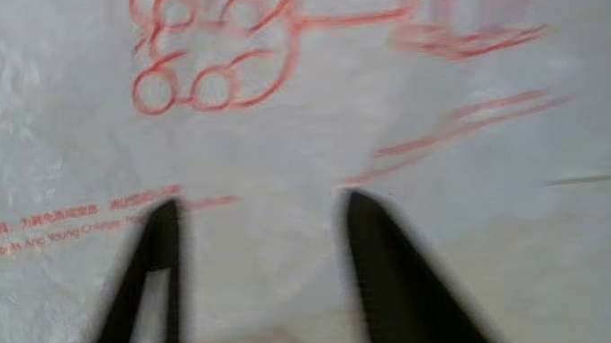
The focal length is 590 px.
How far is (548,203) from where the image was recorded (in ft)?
1.339

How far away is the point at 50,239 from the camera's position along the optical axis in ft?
0.787

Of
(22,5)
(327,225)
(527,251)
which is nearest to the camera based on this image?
(22,5)

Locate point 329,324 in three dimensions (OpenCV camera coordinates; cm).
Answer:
(1.6, 11.1, 42.7)

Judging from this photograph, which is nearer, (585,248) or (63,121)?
(63,121)

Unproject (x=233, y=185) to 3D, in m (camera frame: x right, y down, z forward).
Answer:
(-0.034, 0.007, 0.276)

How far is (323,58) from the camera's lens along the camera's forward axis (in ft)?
0.933

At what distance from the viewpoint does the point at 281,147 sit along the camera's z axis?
0.283 meters

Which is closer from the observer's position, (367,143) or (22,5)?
(22,5)

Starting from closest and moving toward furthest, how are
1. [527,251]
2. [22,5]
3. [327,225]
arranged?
[22,5] < [327,225] < [527,251]

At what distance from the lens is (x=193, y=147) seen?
10.54 inches

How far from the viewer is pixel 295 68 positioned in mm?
281

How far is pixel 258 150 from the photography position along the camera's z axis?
27.8cm

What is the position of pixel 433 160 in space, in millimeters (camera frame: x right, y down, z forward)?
(65, -5, 326)

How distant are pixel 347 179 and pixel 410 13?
3.25 inches

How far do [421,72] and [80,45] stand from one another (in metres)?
0.162

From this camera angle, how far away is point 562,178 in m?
0.404

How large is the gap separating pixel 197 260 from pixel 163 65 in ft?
0.295

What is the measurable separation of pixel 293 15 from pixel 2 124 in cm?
13.6

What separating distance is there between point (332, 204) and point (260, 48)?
8.2 centimetres

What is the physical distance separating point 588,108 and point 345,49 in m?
0.183

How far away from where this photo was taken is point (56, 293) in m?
0.243

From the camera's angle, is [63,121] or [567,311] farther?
[567,311]
